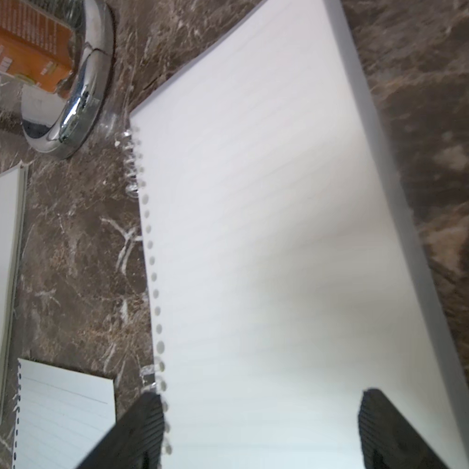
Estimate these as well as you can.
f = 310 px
- the lined sheet located at (288, 321) from gripper fingertips: 47 mm
